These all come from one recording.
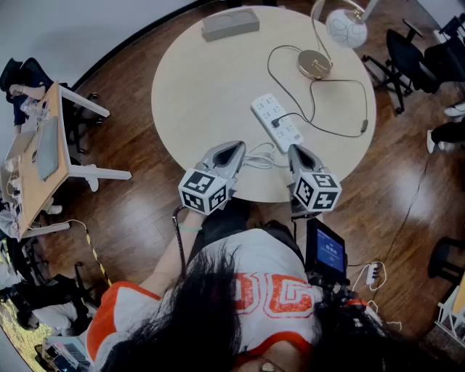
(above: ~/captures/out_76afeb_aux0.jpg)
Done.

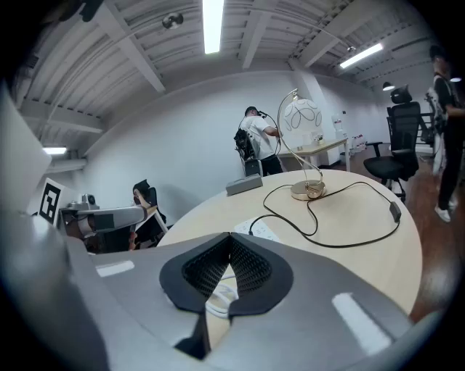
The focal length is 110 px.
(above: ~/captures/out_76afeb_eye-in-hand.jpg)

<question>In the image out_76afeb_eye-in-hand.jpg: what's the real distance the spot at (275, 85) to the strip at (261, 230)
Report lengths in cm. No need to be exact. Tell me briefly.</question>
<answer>Somewhere around 283cm.</answer>
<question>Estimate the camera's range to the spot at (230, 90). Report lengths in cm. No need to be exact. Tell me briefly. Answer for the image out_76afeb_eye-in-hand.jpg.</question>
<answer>The depth is 170cm.</answer>
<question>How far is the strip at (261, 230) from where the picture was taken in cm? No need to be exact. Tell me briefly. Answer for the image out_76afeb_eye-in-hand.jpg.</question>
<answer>About 29cm.</answer>
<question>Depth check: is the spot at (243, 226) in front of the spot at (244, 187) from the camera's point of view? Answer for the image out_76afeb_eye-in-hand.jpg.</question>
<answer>Yes.</answer>
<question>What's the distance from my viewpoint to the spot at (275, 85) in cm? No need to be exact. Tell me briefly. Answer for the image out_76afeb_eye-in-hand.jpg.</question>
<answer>Depth: 179cm.</answer>
